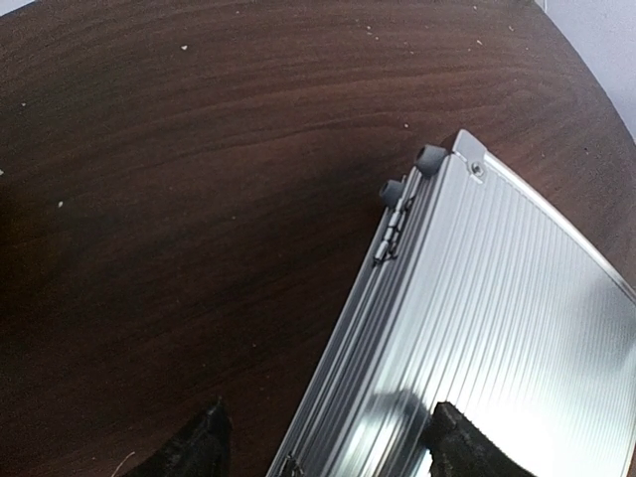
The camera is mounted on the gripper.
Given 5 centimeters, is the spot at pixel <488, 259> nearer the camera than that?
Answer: Nope.
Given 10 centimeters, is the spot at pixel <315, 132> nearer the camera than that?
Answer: Nope.
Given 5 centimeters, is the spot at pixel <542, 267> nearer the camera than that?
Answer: Nope.
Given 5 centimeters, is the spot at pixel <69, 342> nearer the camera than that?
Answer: Nope.
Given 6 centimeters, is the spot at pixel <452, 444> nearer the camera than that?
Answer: Nope.
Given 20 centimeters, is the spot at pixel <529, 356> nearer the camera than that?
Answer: Yep.
